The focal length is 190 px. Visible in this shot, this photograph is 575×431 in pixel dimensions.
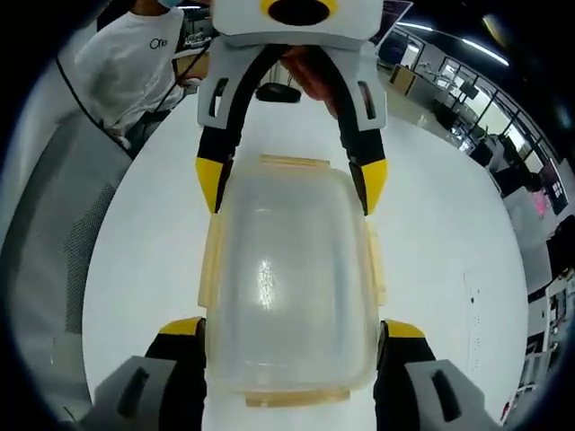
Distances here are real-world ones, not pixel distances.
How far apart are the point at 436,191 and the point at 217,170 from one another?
380 mm

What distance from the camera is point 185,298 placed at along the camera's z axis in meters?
0.161

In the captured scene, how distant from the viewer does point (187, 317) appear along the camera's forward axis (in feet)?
0.502

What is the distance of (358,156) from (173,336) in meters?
0.151

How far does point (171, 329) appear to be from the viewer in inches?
3.01

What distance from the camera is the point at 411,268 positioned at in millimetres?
205

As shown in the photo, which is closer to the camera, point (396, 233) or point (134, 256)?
point (134, 256)

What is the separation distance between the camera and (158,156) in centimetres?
24.5

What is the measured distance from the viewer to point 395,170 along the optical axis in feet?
0.950

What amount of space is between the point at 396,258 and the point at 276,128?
0.910ft

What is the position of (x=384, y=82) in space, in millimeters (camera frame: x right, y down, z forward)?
(2243, -3443, 3020)

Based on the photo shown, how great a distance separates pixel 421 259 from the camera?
21.3 centimetres

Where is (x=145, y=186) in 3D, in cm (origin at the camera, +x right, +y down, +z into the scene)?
(-21.0, -6.2, 21.5)

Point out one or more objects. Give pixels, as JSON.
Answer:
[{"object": "container", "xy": [287, 269]}, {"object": "white shirt", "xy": [126, 63]}]

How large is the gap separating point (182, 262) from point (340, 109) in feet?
0.658

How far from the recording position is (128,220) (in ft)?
0.618

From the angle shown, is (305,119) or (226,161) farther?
(305,119)

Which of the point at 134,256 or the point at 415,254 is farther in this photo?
the point at 415,254
